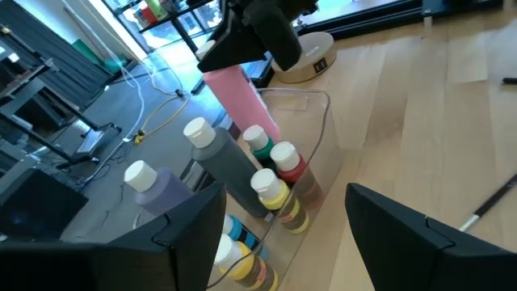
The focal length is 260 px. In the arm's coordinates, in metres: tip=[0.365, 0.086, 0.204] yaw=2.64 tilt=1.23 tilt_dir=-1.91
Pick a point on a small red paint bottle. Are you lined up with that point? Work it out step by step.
Small red paint bottle: at (295, 173)
Going straight down, the gripper lands: below the picture
Error right in the picture ≈ -0.028 m
Error up in the picture ≈ 0.131 m
Picture right, in the arm's axes = (cos(yaw), sin(yaw)) = (cos(2.64), sin(2.64)) = (-0.877, 0.481)
Picture up, in the arm's axes = (-sin(yaw), cos(yaw)) = (-0.481, -0.877)
Move = error right × picture right + error up × picture up = -0.028 × (-0.877, 0.481) + 0.131 × (-0.481, -0.877) = (-0.038, -0.128) m
Goal = tip + move = (0.365, 0.086) + (-0.038, -0.128) = (0.327, -0.042) m
Length of the move = √((-0.038)² + (-0.128)²) = 0.134 m
Lined up (within 0.02 m)? 0.134 ≥ 0.02, so no
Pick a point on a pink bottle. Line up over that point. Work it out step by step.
Pink bottle: at (230, 85)
Going straight down, the gripper lands: below the picture
Error right in the picture ≈ -0.068 m
Error up in the picture ≈ 0.214 m
Picture right, in the arm's axes = (cos(yaw), sin(yaw)) = (cos(2.64), sin(2.64)) = (-0.877, 0.481)
Picture up, in the arm's axes = (-sin(yaw), cos(yaw)) = (-0.481, -0.877)
Move = error right × picture right + error up × picture up = -0.068 × (-0.877, 0.481) + 0.214 × (-0.481, -0.877) = (-0.043, -0.220) m
Goal = tip + move = (0.365, 0.086) + (-0.043, -0.220) = (0.322, -0.134) m
Length of the move = √((-0.043)² + (-0.220)²) = 0.224 m
Lined up already (within 0.02 m)? 0.224 ≥ 0.02, so no
